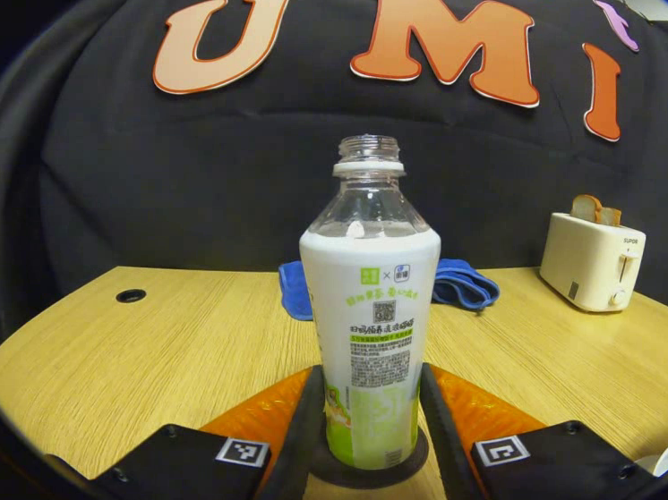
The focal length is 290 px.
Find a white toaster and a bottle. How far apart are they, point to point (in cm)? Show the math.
White toaster: at (590, 264), depth ≈ 34.9 cm
Bottle: at (367, 244), depth ≈ 9.2 cm
Gap in the image plane ≈ 35.0 cm
Depth gap = 34.9 − 9.2 = 25.7 cm
Distance = √(gap in the image plane² + depth gap²) = √(35.0² + 25.7²) = 43.4 cm
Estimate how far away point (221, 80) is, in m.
0.335
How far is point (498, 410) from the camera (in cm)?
9.3
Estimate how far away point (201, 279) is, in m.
0.429
